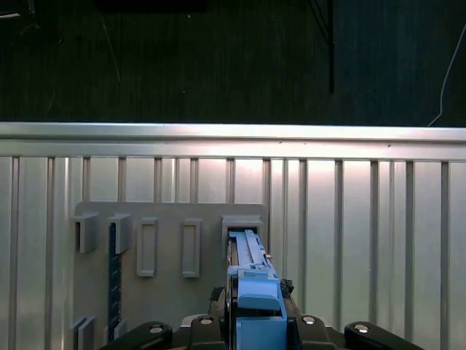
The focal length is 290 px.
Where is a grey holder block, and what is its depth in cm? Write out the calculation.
Location: (191, 225)
Edge pixels: (190, 277), (192, 218)
Apparent size = √((192 - 190)² + (277 - 218)²) = 59 px
Physical size ≈ 6.1 cm
Depth = focal length · physical size / apparent size = 290 · 6.1 / 59 = 30.0 cm
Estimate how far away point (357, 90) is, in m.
1.127
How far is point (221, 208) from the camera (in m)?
0.306
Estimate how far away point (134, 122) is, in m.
1.134
